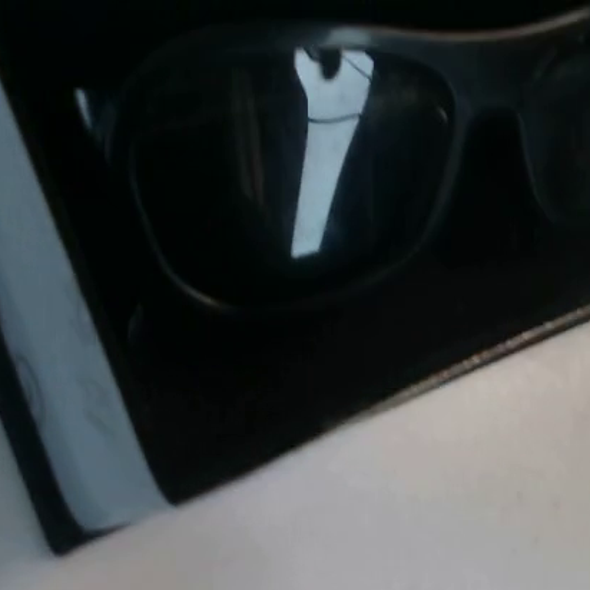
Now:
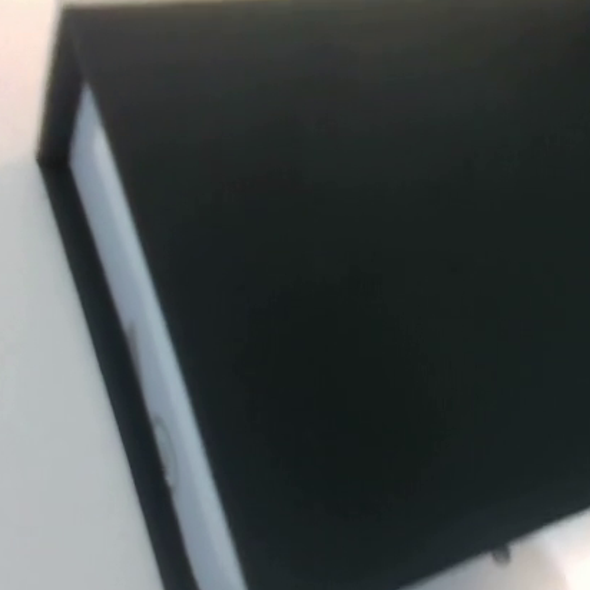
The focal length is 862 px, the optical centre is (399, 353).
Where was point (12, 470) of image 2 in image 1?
out of view
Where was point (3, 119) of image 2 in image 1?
out of view
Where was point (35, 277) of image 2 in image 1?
out of view
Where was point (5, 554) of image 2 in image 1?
out of view
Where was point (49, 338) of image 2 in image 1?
out of view
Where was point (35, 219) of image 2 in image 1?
out of view
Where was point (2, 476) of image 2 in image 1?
out of view
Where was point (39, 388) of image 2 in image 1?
out of view
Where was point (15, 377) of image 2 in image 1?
out of view
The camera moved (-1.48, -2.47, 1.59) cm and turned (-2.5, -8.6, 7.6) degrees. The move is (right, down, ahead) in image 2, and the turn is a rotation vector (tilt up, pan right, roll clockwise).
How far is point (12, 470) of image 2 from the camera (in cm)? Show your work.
In image 1: out of view, so can't triangulate
Estimated depth ~ 11.3 cm
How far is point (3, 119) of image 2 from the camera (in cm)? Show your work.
In image 1: out of view, so can't triangulate
Estimated depth ~ 12.5 cm
